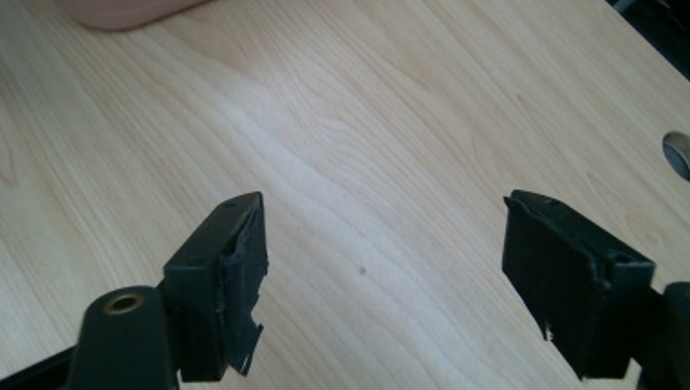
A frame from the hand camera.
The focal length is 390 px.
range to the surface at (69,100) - 208mm
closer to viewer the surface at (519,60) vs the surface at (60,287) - the surface at (60,287)
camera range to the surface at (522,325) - 221mm
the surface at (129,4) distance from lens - 229mm
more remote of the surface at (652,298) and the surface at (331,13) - the surface at (331,13)
